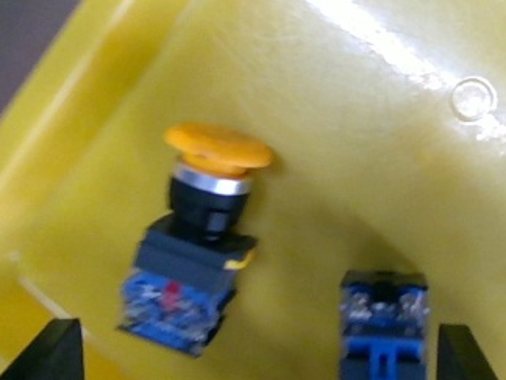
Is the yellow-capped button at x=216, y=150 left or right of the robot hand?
Left.

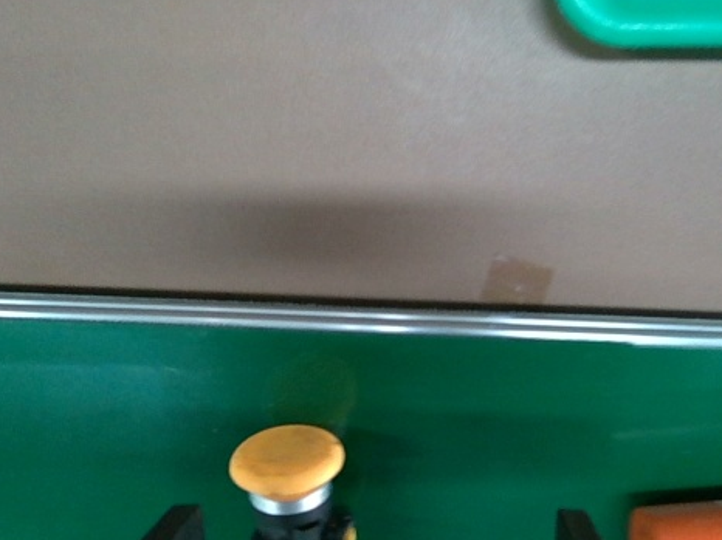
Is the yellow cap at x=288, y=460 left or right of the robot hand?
Left.

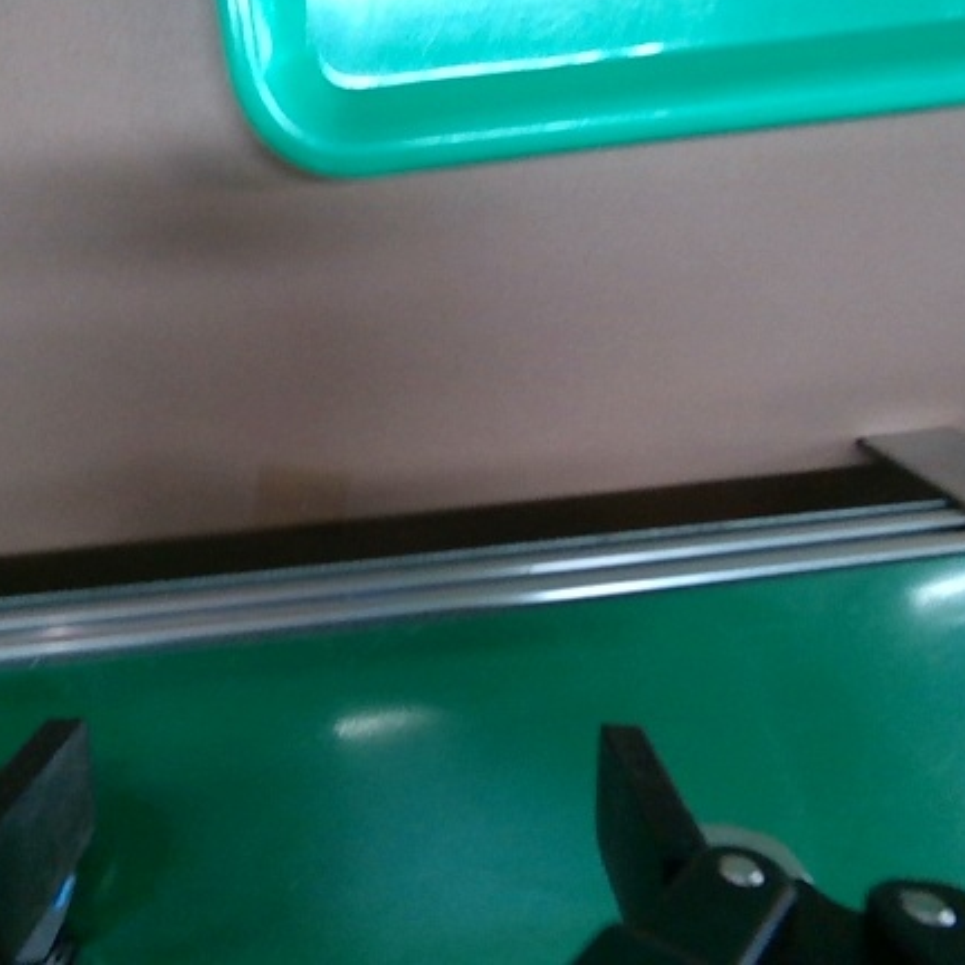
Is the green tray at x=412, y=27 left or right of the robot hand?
Right.

